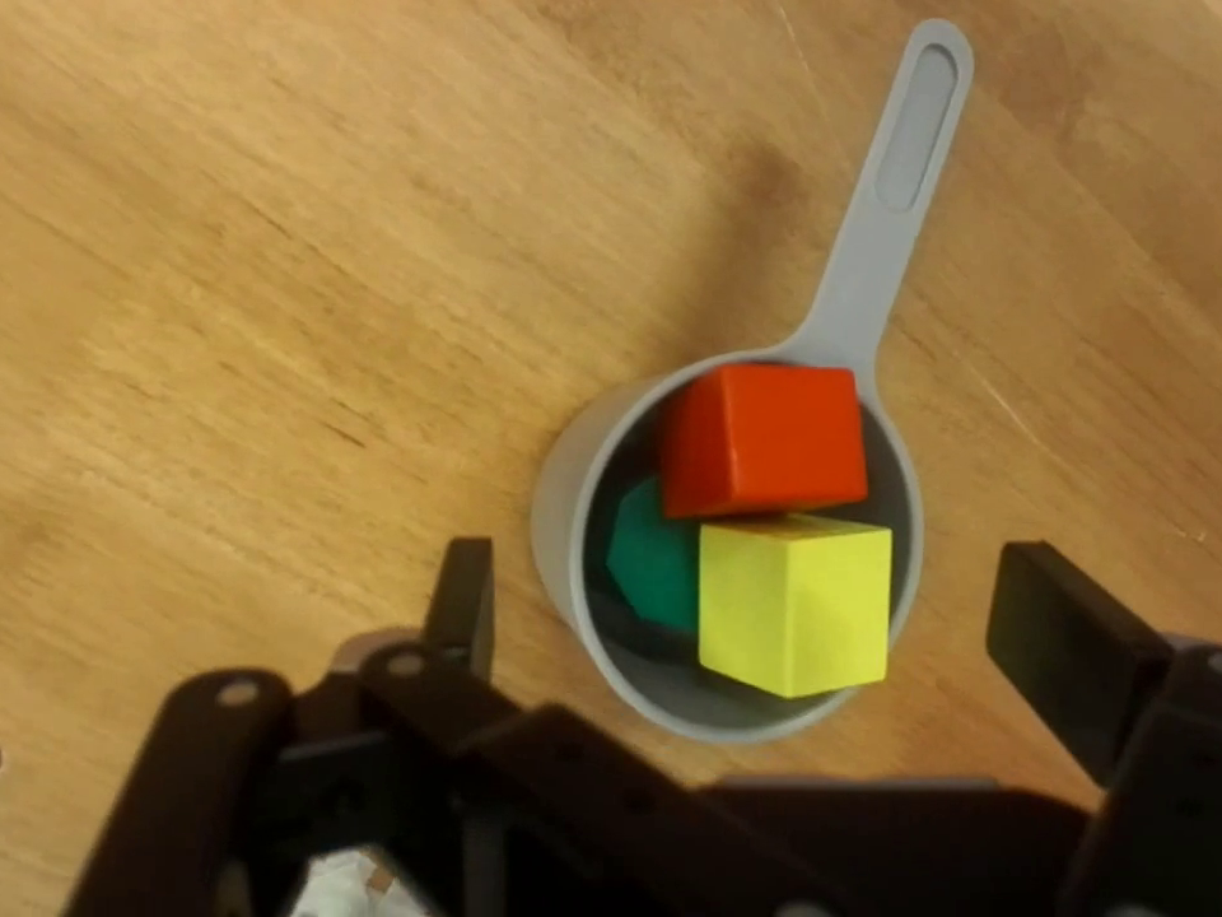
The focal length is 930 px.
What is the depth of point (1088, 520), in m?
0.310
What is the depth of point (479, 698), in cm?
10.7
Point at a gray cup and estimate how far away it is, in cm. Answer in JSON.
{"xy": [707, 708], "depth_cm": 21.3}
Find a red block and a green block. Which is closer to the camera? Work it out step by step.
Red block: at (763, 422), depth ≈ 18.9 cm
Green block: at (649, 543), depth ≈ 21.6 cm
Comparison: 18.9 < 21.6
Answer: red block
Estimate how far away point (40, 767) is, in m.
0.220
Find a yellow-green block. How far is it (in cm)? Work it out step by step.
Position in the image: (797, 568)
Edge pixels: (699, 606), (889, 606)
Apparent span = 889 - 699 = 190 px
True span ≈ 4.1 cm
Depth = focal length × true span / apparent span = 930 × 4.1 / 190 = 20.1 cm
